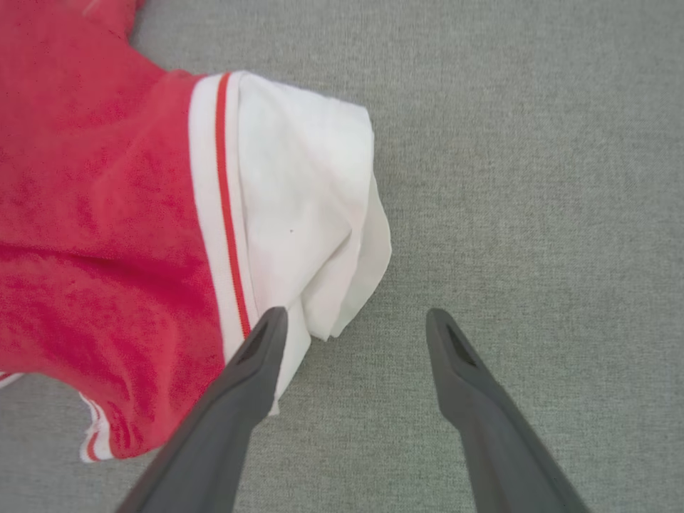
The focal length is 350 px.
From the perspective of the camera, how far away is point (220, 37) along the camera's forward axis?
0.19 meters

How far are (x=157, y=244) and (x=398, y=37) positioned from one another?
158mm

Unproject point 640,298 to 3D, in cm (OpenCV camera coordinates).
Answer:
(13.6, 1.9, 15.4)

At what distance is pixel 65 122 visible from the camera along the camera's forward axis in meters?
0.15

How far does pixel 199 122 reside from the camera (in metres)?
0.13

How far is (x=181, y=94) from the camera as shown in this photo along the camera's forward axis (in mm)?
134

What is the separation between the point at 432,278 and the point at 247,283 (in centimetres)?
8.1

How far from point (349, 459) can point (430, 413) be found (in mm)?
41

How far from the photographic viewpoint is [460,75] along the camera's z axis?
178 millimetres

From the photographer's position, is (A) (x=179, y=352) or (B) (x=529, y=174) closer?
(A) (x=179, y=352)

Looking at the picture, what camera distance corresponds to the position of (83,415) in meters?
0.16

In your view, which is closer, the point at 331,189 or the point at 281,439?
the point at 331,189

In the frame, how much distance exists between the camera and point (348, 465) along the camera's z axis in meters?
0.15

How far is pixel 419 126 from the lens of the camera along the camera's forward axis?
17.3 centimetres

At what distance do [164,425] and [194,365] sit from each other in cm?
2.5

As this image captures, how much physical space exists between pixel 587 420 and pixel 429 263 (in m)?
0.10

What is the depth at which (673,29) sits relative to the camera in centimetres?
18.4

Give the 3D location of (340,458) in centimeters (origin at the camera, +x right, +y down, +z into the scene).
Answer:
(-0.1, 8.8, 15.3)

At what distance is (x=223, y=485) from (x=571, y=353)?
0.15 meters

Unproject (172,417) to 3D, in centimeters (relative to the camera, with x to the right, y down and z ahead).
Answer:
(-6.3, 6.0, 13.1)
